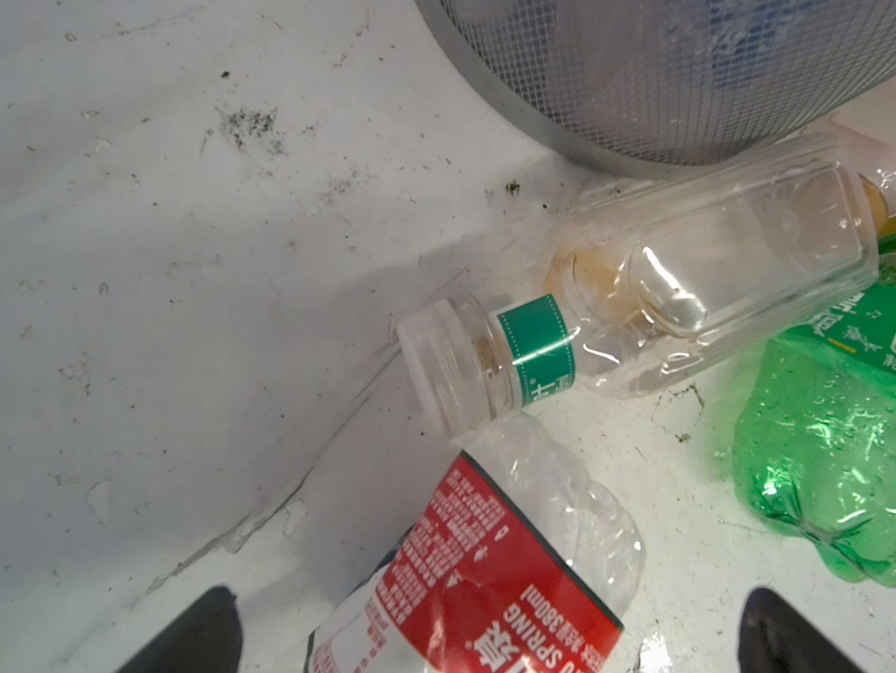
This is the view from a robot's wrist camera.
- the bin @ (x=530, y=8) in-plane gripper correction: Right by 1.4 cm; up by 9.2 cm.
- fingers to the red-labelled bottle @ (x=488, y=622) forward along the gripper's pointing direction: 2.5 cm.
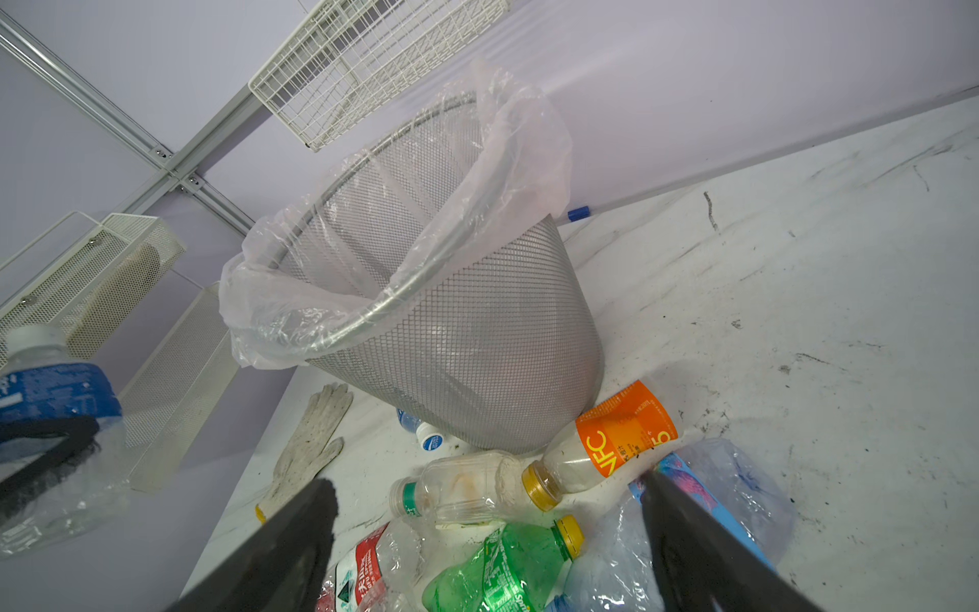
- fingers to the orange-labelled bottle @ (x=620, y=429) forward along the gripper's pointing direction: 15.4 cm.
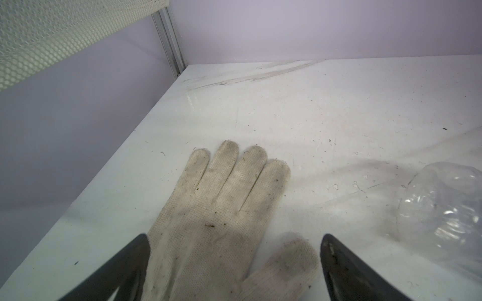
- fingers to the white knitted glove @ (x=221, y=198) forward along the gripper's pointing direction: 7.3 cm.
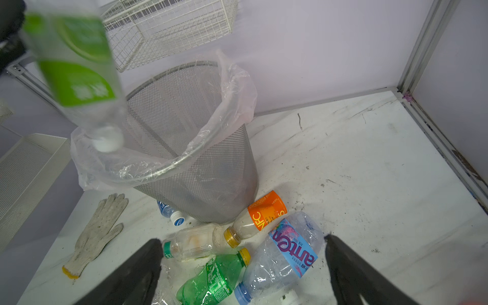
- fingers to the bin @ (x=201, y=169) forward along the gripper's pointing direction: 14.6 cm.
